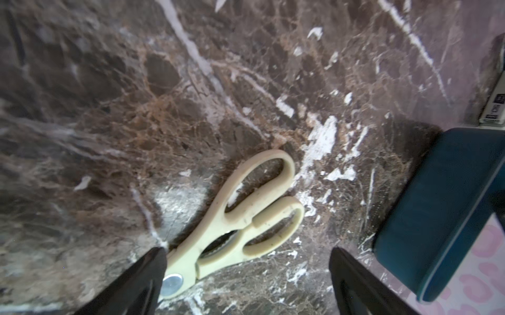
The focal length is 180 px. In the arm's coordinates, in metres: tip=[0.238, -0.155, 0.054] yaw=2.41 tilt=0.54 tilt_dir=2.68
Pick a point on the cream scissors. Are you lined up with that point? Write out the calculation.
Cream scissors: at (262, 209)
Spot straight below the gripper: (223, 221)
Gap right in the picture ≈ 0.031 m
Gap up in the picture ≈ -0.002 m
Picture right, in the arm's axes = (cos(yaw), sin(yaw)) = (cos(2.41), sin(2.41)) = (-0.744, 0.668)
Picture up, in the arm's axes = (-sin(yaw), cos(yaw)) = (-0.668, -0.744)
Move = gap right × picture right + gap up × picture up = 0.031 × (-0.744, 0.668) + (-0.002) × (-0.668, -0.744) = (-0.022, 0.022) m
Goal = tip + move = (0.238, -0.155) + (-0.022, 0.022) = (0.216, -0.133) m
Length of the move = √((-0.022)² + 0.022²) = 0.031 m
Lined up (within 0.02 m)? 0.031 ≥ 0.02, so no
